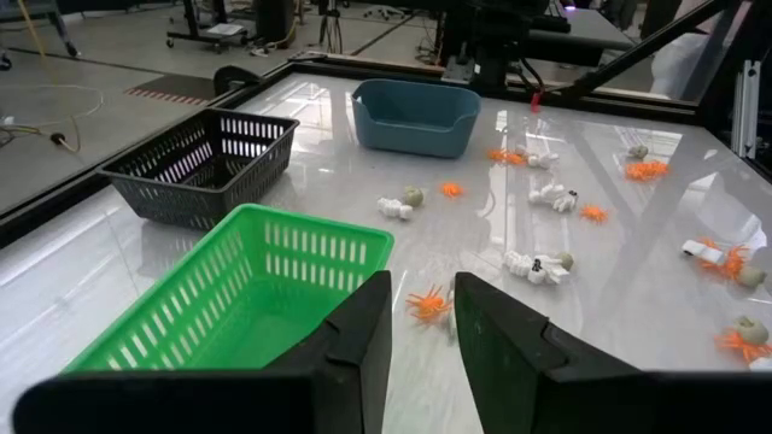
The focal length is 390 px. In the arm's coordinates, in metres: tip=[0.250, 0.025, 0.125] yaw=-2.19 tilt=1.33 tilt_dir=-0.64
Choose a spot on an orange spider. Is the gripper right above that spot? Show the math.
Orange spider: pixel (427, 300)
Spot straight below the gripper: below the picture
Error right in the picture ≈ 0.026 m
Error up in the picture ≈ 0.120 m
Picture right, in the arm's axes = (cos(yaw), sin(yaw)) = (cos(-2.19), sin(-2.19)) = (-0.580, -0.814)
Picture up, in the arm's axes = (-sin(yaw), cos(yaw)) = (0.814, -0.580)
Move = error right × picture right + error up × picture up = 0.026 × (-0.580, -0.814) + 0.120 × (0.814, -0.580) = (0.083, -0.091) m
New position = tip + move = (0.250, 0.025) + (0.083, -0.091) = (0.333, -0.066) m
Distance to move = √(0.083² + (-0.091)²) = 0.123 m
Lined up (within 0.02 m)? 0.123 ≥ 0.02, so no
